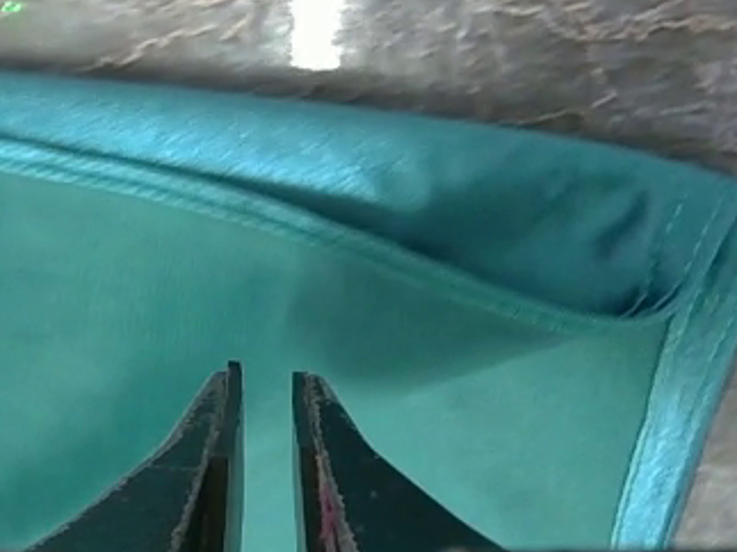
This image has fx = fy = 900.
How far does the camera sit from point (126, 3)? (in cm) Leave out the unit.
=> 14.3
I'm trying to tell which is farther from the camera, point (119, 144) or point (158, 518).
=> point (119, 144)
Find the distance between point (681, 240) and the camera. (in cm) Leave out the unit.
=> 13.3
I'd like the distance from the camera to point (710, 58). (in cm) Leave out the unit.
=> 12.4
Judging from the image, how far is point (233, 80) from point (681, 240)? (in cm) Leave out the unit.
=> 7.4
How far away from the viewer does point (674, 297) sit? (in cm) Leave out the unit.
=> 13.7
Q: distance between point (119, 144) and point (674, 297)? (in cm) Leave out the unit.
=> 9.3
